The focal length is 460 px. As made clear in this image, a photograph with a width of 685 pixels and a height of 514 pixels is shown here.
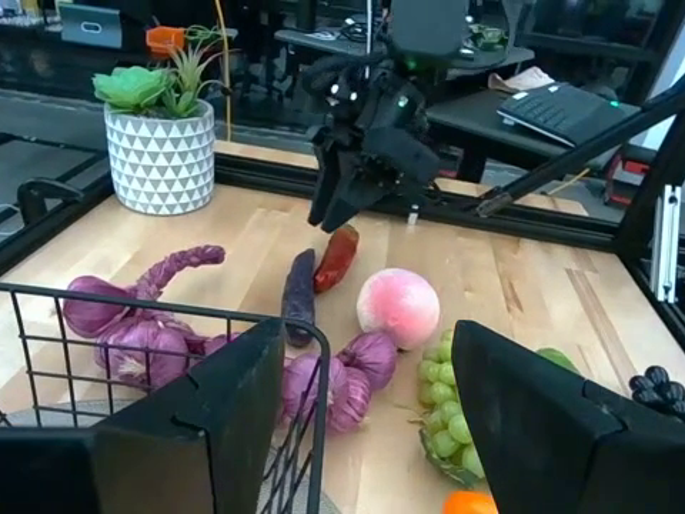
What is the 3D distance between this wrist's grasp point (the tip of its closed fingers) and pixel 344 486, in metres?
0.257

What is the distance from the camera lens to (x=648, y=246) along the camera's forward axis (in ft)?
2.128

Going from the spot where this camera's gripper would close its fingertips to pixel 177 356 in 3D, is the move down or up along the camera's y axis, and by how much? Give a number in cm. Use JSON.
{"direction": "down", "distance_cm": 4.7}

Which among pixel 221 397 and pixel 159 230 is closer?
pixel 221 397

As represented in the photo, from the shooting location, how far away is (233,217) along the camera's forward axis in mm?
645

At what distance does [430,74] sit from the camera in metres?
0.376

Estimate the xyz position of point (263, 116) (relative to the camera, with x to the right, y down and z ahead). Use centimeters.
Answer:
(-59.4, -104.7, 343.5)

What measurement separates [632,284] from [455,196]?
278mm

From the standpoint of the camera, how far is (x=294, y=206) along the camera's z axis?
69.3 cm

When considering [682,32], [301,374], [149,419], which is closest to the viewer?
[149,419]

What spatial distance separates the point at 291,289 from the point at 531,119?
68.0cm

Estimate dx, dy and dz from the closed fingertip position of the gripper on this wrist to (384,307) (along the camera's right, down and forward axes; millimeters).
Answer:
(30, 25, 307)

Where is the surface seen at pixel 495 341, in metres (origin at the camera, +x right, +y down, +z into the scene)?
(0.030, 0.017, 0.092)

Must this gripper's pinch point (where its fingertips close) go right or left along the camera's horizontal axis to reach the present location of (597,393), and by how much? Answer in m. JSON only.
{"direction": "right", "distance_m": 0.032}

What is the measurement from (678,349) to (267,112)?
3271mm

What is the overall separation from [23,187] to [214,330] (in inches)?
13.79

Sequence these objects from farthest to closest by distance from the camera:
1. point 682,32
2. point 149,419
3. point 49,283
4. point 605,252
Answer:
1. point 682,32
2. point 605,252
3. point 49,283
4. point 149,419

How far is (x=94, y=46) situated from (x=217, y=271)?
2188mm

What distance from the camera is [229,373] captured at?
0.246ft

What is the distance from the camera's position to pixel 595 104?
1080mm

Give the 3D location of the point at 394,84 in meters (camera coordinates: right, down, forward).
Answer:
(0.042, -0.139, 0.375)

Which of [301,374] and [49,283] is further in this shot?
[49,283]

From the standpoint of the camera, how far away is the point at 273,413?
3.64 inches

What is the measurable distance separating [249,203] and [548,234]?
44.5cm

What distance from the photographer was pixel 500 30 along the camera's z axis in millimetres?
1345

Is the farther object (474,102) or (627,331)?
(474,102)

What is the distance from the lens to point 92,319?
1.148ft
